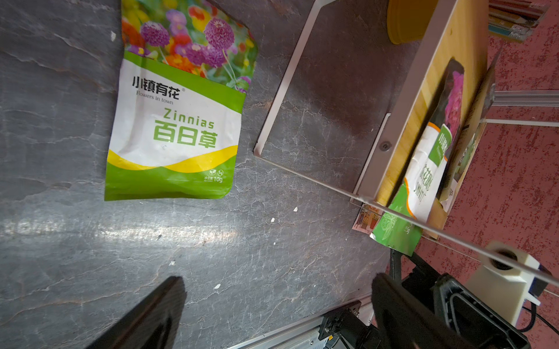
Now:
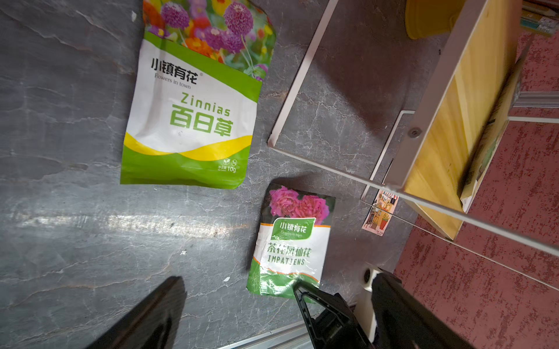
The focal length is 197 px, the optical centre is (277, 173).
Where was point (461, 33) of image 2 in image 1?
[425, 52]
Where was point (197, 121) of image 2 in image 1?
[181, 135]
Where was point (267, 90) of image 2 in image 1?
[252, 101]
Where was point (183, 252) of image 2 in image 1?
[172, 263]
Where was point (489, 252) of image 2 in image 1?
[476, 245]
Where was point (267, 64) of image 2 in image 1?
[250, 76]
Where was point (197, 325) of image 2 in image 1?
[188, 333]
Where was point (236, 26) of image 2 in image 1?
[217, 41]
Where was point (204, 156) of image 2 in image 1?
[189, 168]
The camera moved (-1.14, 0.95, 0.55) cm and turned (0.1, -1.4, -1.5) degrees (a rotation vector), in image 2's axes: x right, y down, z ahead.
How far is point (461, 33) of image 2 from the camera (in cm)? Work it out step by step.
In image 1: (425, 52)
Lens distortion: small, but non-square pixels can throw off triangulation
Depth by eye ≈ 12.5 cm
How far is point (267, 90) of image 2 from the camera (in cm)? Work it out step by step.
In image 1: (252, 101)
Lens distortion: small, but non-square pixels can throw off triangulation
Depth by eye ≈ 23.1 cm
